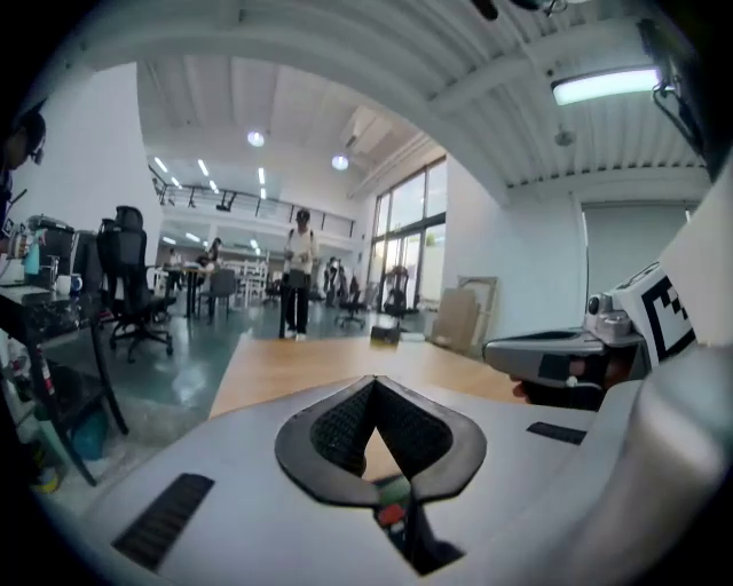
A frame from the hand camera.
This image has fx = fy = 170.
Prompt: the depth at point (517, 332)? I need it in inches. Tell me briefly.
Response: Point (517, 332) has a depth from the camera of 79.1 in.

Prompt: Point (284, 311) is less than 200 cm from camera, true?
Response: Yep

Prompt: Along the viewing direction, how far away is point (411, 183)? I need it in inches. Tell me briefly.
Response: In this image, the depth of point (411, 183) is roughly 184.6 in.

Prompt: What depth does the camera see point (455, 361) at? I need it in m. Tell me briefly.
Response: Point (455, 361) lies at roughly 0.751 m from the camera.

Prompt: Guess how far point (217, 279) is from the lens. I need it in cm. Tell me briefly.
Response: From the viewpoint of this photo, point (217, 279) is 190.3 cm away.

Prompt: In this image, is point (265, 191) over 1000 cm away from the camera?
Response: Nope

